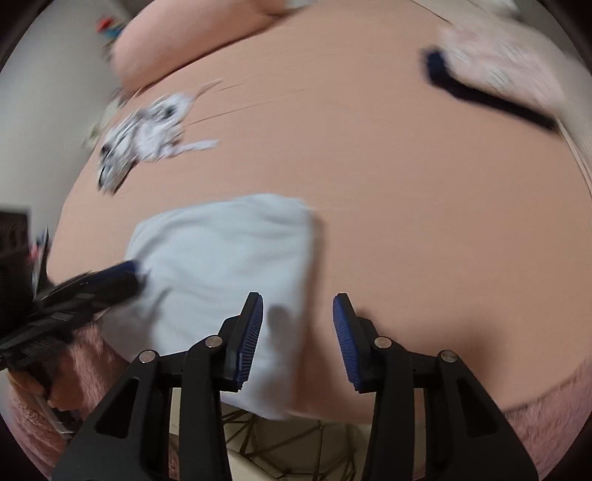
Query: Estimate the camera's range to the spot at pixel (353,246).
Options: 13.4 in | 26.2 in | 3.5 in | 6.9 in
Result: 6.9 in
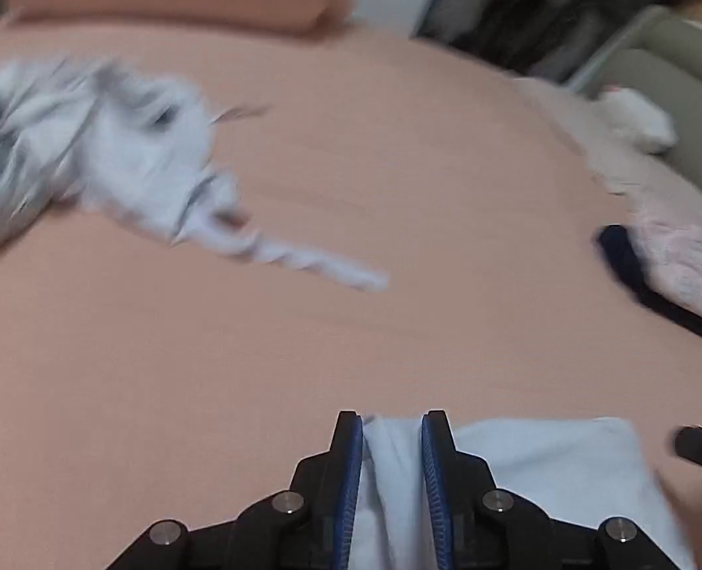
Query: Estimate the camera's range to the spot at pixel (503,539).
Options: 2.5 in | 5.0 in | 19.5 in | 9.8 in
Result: 2.5 in
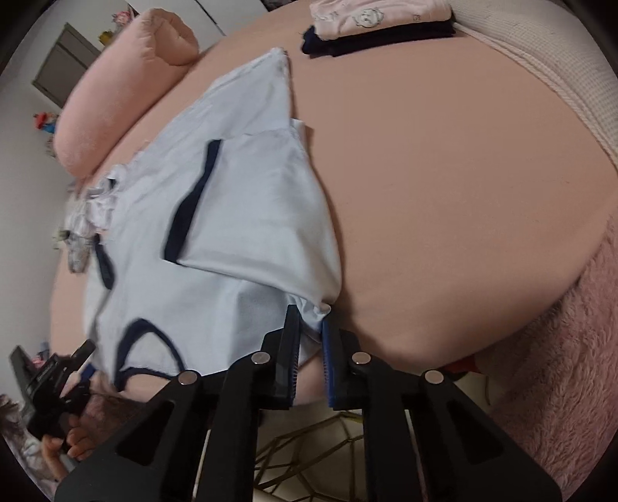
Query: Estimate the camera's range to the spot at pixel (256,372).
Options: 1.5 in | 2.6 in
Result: 2.6 in
